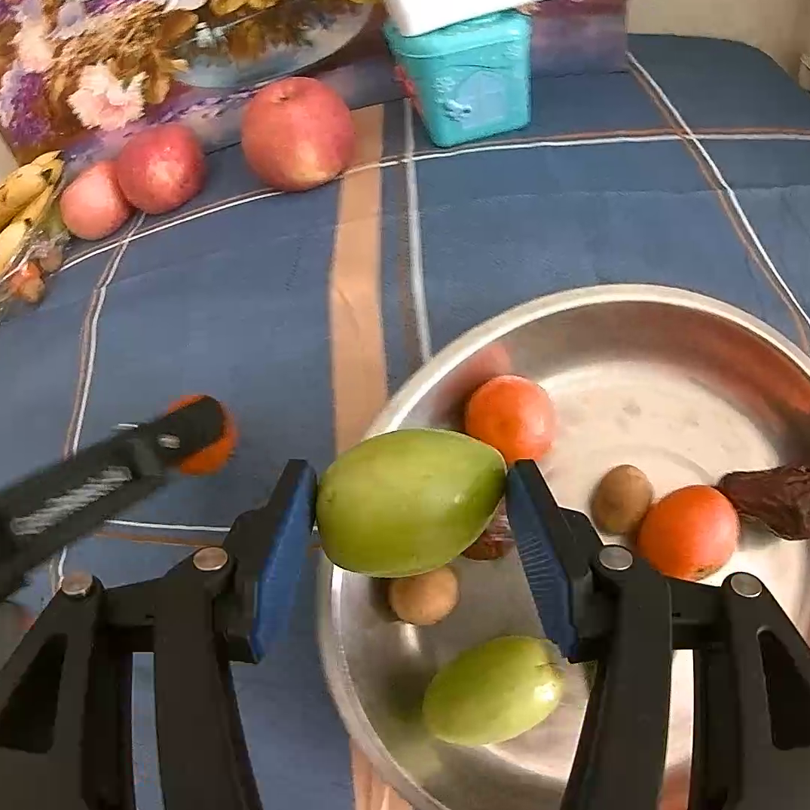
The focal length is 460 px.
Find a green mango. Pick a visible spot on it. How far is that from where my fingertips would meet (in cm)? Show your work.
Where the fingertips would meet: pixel (411, 479), depth ≈ 12.9 cm
Green mango: pixel (410, 502), depth ≈ 10.4 cm
Ahead = object depth - fingertip depth = 10.4 - 12.9 = -2.5 cm
Right of the fingertips ≈ 0.0 cm
Down from the fingertips ≈ -0.2 cm
Distance = sqrt(ahead^2 + right^2 + down^2) = sqrt((-2.5)^2 + 0.0^2 + (-0.2)^2) = 2.5 cm
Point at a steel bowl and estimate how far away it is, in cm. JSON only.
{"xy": [636, 306], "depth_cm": 17.6}
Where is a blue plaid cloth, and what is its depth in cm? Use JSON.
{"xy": [560, 227], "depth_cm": 23.0}
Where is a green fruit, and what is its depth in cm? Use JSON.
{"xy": [493, 690], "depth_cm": 12.0}
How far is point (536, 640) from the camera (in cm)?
13.6
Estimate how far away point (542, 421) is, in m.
0.167
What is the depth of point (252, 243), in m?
0.278
